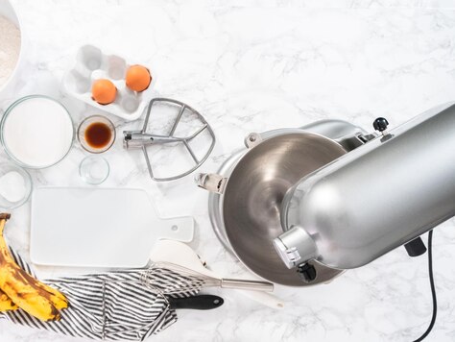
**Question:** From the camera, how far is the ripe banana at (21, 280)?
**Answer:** Estimated at 1117 mm.

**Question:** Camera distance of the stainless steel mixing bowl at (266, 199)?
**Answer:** Close to 1115 mm.

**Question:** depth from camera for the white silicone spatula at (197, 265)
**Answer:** 1154 mm or so.

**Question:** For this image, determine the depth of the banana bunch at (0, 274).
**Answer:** 1110 mm or so.

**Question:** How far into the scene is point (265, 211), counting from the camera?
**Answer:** Its depth is about 1115 mm.

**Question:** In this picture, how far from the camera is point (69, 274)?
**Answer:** Estimated at 1206 mm.

